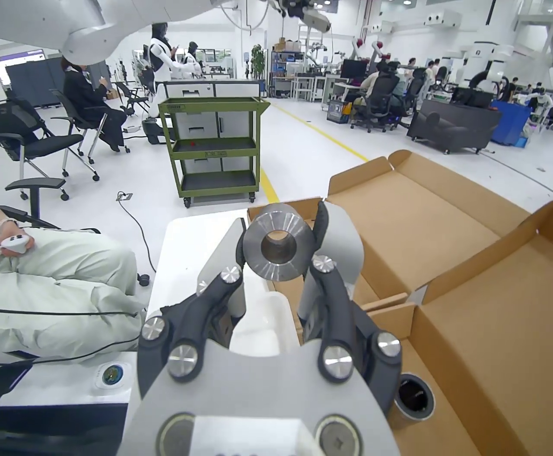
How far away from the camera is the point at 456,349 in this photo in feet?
0.815

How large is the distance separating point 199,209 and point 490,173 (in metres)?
3.387

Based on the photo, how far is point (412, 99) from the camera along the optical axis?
323.2 centimetres

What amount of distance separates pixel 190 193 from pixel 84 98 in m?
1.805

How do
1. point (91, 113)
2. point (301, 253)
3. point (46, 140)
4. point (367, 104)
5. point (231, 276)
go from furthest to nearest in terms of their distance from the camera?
1. point (367, 104)
2. point (91, 113)
3. point (46, 140)
4. point (301, 253)
5. point (231, 276)

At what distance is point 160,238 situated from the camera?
137.5 cm

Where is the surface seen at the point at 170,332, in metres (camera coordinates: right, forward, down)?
(-0.035, 0.070, 0.040)

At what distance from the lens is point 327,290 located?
0.256 ft

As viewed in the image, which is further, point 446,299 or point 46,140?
point 46,140

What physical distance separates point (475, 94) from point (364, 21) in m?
4.071

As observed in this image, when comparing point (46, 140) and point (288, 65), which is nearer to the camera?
point (46, 140)

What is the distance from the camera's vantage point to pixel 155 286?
427 mm

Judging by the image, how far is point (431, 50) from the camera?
421.1 cm

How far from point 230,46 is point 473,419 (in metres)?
6.716

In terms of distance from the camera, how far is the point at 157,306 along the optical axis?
1.277ft

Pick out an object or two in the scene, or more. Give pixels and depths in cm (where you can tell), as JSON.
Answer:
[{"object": "dark cylinder", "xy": [413, 398], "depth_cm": 22.2}, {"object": "grey metal sleeve", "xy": [276, 249]}]

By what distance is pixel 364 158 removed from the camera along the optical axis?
2511 mm

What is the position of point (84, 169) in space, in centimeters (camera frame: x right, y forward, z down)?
(-208.2, 220.0, -54.9)
